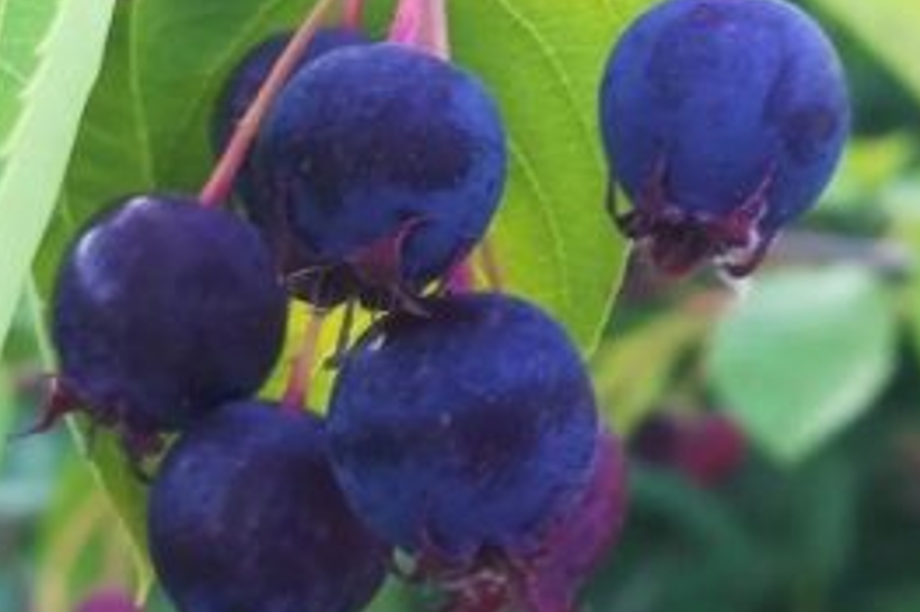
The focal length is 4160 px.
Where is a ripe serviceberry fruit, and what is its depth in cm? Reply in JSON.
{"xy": [463, 435], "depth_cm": 15.4}
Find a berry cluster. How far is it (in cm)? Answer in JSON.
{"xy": [404, 393], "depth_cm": 15.5}
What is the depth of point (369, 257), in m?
0.153
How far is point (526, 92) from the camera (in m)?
0.170
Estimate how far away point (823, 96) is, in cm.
16.0
